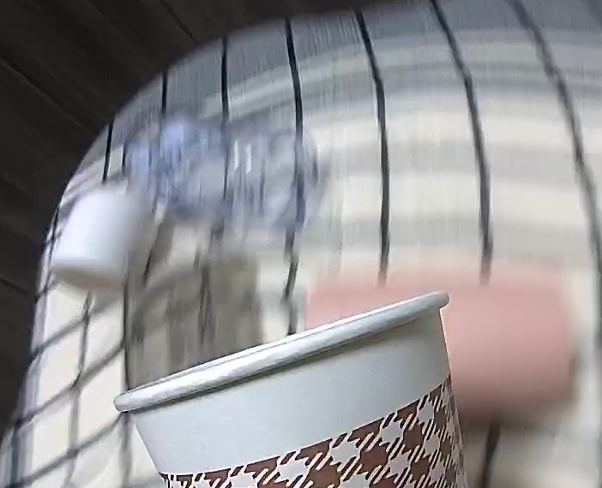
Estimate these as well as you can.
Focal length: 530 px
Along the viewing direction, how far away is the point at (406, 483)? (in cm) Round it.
About 8 centimetres.
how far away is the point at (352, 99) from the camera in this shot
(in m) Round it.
About 0.38 metres.
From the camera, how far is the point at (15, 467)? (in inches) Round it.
About 14 inches.
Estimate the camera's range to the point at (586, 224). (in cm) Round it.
About 26 centimetres.
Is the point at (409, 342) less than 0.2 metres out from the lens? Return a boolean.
True
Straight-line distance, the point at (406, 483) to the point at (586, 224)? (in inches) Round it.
About 9 inches.
